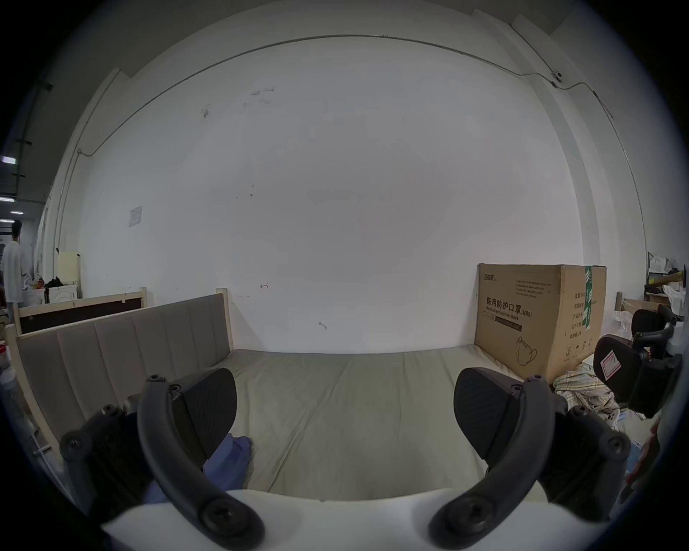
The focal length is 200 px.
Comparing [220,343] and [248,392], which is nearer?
[248,392]

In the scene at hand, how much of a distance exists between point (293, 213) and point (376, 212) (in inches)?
17.87

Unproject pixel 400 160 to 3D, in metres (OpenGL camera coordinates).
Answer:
(0.325, 0.673, -1.037)

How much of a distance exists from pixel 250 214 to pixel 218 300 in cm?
52.8

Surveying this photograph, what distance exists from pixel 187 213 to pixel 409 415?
5.476ft

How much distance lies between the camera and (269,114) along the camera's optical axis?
1051mm

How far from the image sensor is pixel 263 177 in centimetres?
107.4

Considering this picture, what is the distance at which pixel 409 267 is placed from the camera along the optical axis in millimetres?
1067

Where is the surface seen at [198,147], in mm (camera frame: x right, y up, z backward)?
(-1103, 973, -1077)

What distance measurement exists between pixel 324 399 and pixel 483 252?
115.3cm

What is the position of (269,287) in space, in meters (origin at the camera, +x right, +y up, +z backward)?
(-0.424, -0.062, -1.095)

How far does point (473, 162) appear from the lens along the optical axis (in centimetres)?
100.5

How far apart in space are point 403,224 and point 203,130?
5.508 feet

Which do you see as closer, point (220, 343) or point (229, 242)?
point (220, 343)

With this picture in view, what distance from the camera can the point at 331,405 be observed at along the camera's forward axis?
614 mm

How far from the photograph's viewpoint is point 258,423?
1.603 feet

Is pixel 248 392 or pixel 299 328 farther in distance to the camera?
pixel 299 328

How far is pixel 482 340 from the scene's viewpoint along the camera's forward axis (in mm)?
971

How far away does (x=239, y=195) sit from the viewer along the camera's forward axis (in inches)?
42.64

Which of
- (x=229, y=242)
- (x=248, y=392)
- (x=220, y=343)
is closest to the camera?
(x=248, y=392)

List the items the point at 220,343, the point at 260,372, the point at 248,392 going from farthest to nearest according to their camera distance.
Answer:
the point at 220,343 → the point at 260,372 → the point at 248,392

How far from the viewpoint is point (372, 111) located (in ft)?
3.350

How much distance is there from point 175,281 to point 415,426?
159.9 cm
